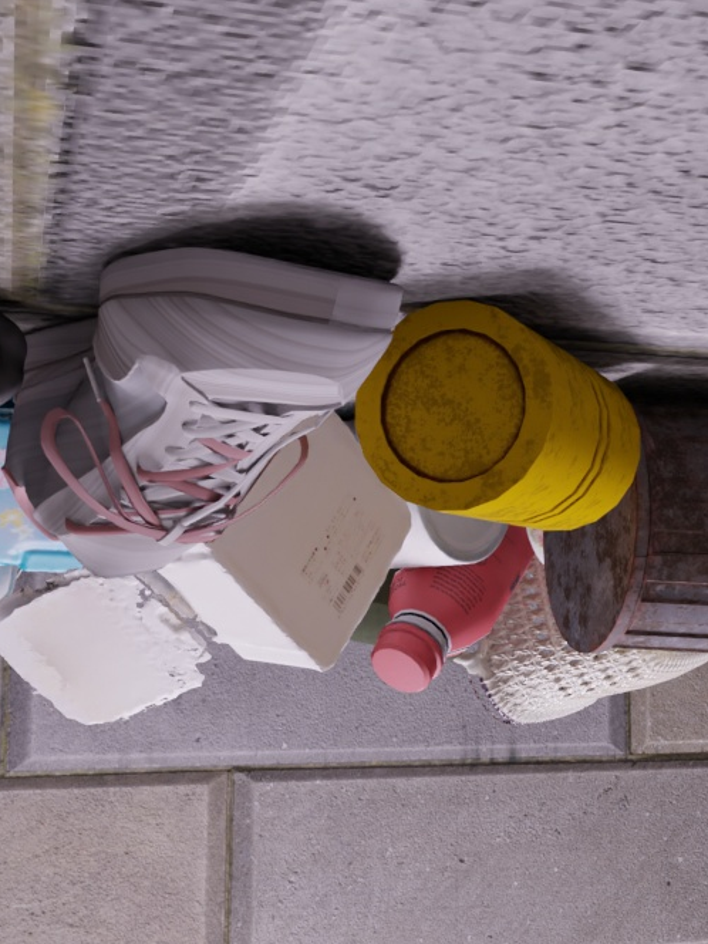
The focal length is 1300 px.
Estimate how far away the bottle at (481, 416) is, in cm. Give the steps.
Edges: (355, 416), (637, 416)
True span across the line of sight ≈ 10.7 cm
Span in pixels = 637 - 355 = 282 px
Distance = focal length × true span / span in pixels = 1300 × 10.7 / 282 = 49.3 cm
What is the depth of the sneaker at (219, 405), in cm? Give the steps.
Edges: (85, 569), (381, 281)
True span across the line of sight ≈ 13.8 cm
Span in pixels = √((381 - 85)² + (569 - 281)²) = 413 px
Distance = focal length × true span / span in pixels = 1300 × 13.8 / 413 = 43.4 cm
